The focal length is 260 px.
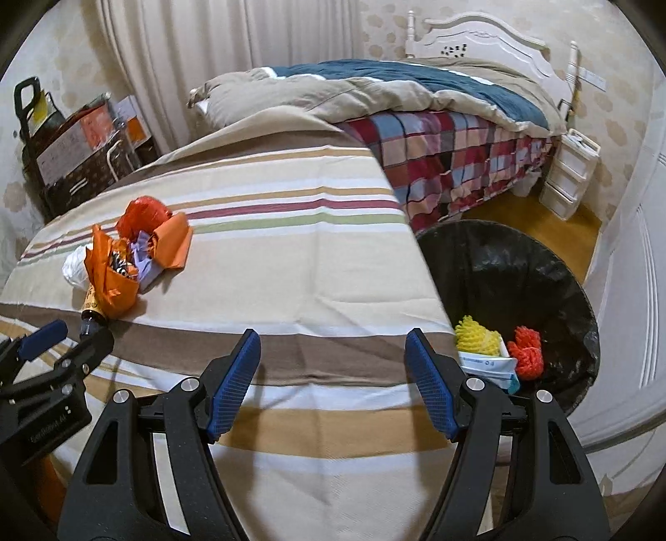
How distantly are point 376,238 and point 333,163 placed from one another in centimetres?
12.6

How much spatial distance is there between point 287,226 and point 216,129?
457 mm

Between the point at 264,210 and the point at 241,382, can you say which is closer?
the point at 241,382

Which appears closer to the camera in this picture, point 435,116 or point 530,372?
point 530,372

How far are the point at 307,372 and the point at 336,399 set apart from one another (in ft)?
0.07

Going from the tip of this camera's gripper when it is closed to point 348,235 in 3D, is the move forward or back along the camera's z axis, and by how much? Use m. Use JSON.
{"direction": "forward", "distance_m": 0.054}

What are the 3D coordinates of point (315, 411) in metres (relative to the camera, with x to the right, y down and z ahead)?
(-0.009, 0.066, 0.106)

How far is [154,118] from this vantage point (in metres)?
1.23

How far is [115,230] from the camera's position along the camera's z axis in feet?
0.72

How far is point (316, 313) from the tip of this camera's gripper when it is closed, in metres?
0.02

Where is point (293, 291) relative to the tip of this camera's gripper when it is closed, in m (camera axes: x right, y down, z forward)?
(-0.026, -0.023, 0.024)

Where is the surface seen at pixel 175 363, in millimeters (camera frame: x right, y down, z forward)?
(-93, 56, 122)

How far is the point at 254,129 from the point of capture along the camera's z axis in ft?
0.97

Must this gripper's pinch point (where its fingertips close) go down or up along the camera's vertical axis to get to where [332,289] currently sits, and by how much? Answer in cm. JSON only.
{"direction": "up", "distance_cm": 2.4}

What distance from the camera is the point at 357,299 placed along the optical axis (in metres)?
0.15

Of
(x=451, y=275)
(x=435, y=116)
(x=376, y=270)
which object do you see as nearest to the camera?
(x=376, y=270)

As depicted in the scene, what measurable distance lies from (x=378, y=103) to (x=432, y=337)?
458 millimetres

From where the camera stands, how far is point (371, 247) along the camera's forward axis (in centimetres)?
17.4

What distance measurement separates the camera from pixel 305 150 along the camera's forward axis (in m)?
0.29

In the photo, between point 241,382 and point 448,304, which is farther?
point 448,304

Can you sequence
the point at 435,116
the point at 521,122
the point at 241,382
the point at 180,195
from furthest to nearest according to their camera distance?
the point at 521,122 > the point at 435,116 > the point at 180,195 > the point at 241,382

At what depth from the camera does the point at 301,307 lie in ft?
0.48

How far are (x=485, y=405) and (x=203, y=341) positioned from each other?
14.2 centimetres

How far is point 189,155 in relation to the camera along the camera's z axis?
0.31 metres

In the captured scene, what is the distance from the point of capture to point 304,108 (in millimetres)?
365

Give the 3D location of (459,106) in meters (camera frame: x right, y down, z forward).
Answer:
(0.316, -0.408, 0.497)

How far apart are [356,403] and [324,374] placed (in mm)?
22
